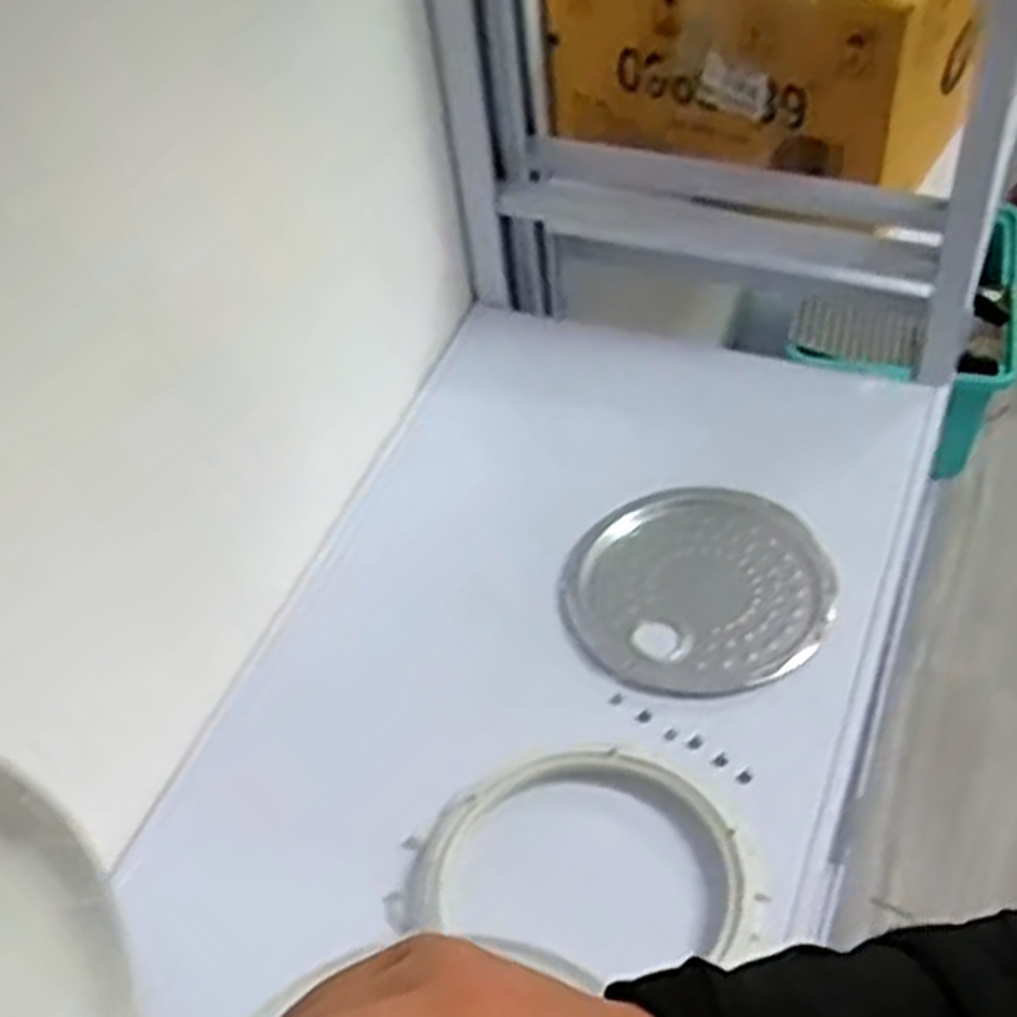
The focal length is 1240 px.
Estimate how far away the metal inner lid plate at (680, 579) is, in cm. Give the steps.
Endpoints: (557, 591), (839, 591)
True size ≈ 19.5 cm
Apparent size = 839 - 557 = 282 px
Distance from the camera = focal length × true size / apparent size = 1240 × 19.5 / 282 = 85.7 cm
